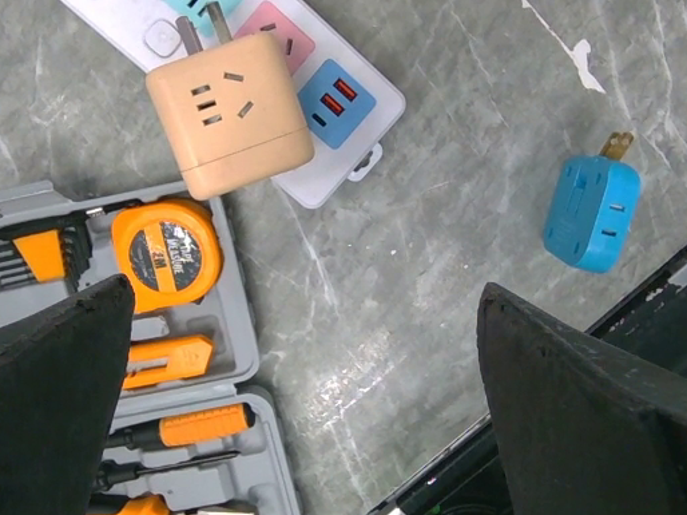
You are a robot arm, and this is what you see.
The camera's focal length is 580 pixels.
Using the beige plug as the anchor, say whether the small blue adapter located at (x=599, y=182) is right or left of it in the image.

Right.

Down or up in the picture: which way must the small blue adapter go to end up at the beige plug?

Up.

